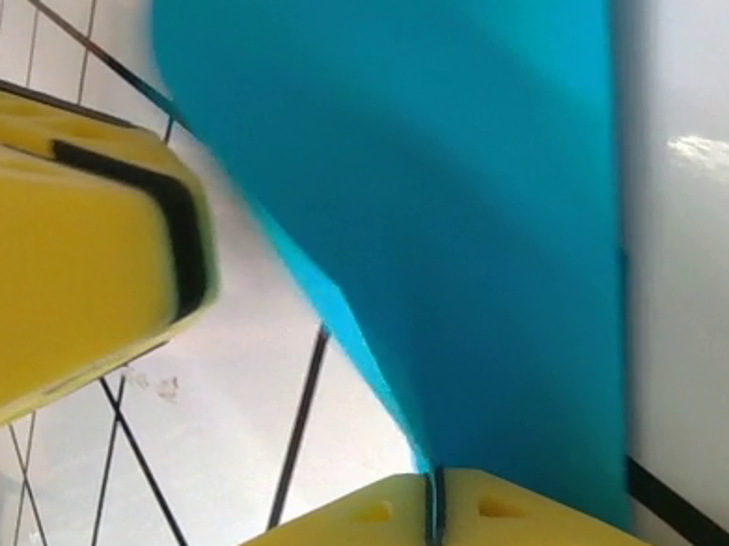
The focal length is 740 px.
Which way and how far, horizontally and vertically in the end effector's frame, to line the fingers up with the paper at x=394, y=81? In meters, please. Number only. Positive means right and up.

-0.006, 0.043

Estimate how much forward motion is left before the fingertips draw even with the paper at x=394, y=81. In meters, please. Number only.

0.050

